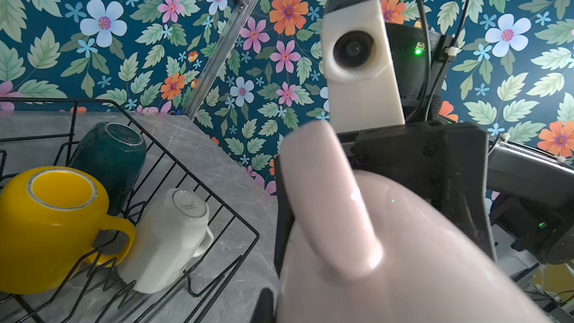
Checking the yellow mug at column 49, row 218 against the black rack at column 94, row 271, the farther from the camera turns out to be the black rack.
